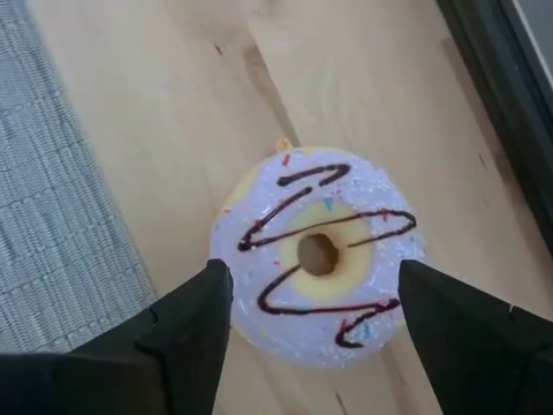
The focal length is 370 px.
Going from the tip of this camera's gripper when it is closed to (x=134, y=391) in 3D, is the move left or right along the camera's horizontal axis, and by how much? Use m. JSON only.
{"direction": "left", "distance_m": 0.031}

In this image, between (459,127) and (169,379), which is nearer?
(169,379)

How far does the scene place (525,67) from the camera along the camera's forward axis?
166 mm

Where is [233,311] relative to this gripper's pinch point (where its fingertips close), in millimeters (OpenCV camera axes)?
(-27, 16, 18)

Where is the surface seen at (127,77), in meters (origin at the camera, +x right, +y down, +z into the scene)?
(-0.061, -0.053, 0.154)

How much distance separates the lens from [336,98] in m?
0.17

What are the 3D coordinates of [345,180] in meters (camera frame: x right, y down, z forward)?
(0.026, -0.010, 0.143)

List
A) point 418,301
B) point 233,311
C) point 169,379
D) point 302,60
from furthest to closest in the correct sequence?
point 302,60 → point 233,311 → point 418,301 → point 169,379

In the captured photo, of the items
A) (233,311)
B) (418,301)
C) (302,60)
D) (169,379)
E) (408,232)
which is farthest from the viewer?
(302,60)

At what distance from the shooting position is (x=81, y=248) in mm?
145

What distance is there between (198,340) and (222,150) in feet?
0.32

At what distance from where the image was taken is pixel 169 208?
0.15m

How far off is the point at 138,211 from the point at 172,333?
0.312 feet

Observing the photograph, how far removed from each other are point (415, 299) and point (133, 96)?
0.13 meters

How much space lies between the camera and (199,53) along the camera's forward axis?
6.32 inches

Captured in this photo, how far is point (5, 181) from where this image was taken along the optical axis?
143 mm

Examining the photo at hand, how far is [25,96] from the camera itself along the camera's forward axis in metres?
0.15

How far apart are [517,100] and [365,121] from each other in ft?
0.23

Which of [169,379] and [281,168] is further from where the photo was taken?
[281,168]

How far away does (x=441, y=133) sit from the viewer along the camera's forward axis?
0.576 ft

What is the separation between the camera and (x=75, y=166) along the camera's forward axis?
0.15 m

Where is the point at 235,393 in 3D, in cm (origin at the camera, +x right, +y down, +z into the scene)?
(-1.6, 7.5, 14.9)

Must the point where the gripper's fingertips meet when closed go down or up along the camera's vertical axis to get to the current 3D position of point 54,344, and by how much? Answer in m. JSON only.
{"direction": "down", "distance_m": 0.032}

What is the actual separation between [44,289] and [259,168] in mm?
94

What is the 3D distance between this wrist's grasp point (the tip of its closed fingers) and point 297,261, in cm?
3.4

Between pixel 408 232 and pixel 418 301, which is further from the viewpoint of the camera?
pixel 408 232

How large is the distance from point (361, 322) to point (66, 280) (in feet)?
0.37
